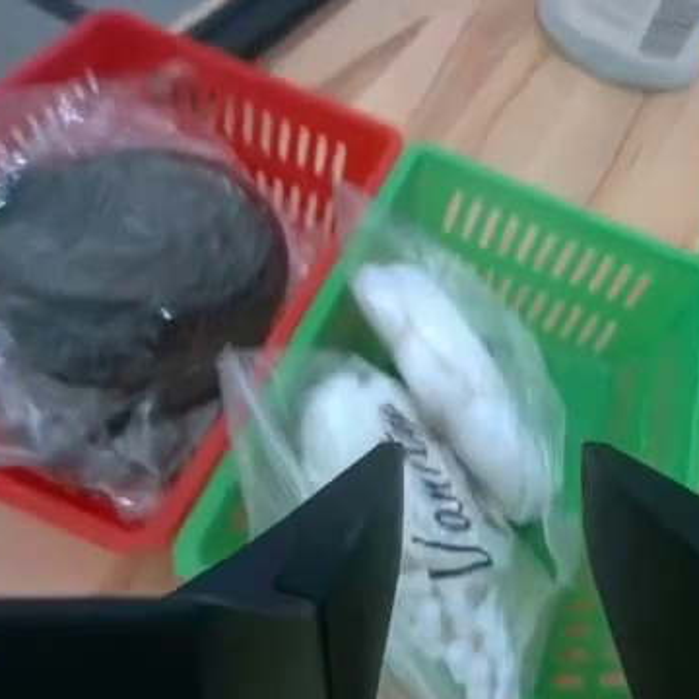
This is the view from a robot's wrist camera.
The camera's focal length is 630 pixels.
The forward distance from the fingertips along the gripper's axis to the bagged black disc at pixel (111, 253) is 74 mm.
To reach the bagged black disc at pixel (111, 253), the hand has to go left.
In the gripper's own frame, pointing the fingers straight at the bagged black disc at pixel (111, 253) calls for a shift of 102 mm to the left and 23 mm up.
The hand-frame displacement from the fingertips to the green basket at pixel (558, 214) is 28 mm to the right, 28 mm up and 119 mm forward.
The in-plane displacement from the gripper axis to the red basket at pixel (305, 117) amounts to 59 mm to the left and 59 mm up.
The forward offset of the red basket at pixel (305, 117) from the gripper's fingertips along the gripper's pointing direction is 135 mm.
